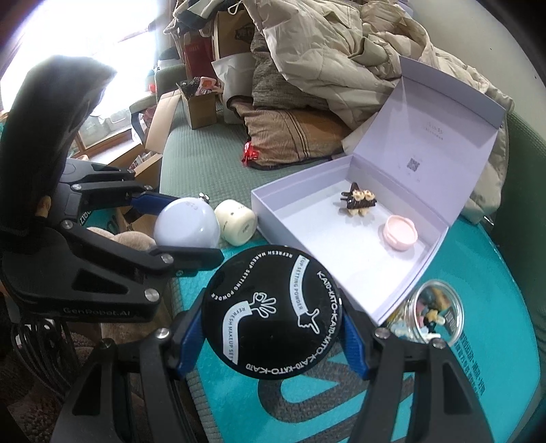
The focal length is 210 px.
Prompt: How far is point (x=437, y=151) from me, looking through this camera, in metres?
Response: 0.247m

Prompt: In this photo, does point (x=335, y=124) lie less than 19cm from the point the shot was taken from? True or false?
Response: false

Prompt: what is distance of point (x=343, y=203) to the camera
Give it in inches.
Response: 13.5in

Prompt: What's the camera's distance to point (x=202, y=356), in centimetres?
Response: 19.2cm

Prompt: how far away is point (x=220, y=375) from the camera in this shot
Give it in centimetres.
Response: 18.1cm

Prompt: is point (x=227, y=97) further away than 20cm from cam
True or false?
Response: true

